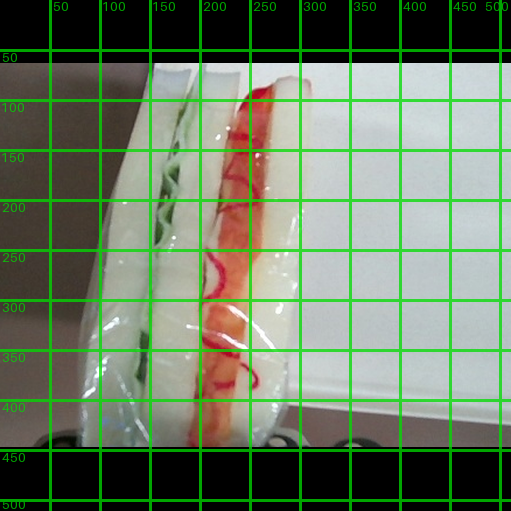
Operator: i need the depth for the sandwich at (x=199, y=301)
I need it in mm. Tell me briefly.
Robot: The camera is 114 mm from the sandwich at (x=199, y=301).
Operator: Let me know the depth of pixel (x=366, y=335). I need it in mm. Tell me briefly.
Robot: I'd estimate 322 mm.
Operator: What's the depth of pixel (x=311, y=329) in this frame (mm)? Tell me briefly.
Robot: It's 313 mm away.
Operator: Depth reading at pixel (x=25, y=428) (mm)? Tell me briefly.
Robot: 325 mm, roughly.
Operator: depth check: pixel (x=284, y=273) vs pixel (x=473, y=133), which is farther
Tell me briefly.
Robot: Pixel (x=473, y=133) is the more distant one.
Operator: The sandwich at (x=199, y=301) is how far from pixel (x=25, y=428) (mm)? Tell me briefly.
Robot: Around 289 mm, point to point.
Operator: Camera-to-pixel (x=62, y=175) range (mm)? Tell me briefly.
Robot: Depth: 248 mm.
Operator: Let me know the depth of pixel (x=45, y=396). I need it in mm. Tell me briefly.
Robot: Roughly 314 mm from the viewpoint.
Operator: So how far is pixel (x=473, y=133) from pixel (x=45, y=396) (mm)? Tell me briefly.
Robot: They're about 328 mm apart.
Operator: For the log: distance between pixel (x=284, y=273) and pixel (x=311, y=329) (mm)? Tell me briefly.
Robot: It's about 200 mm.
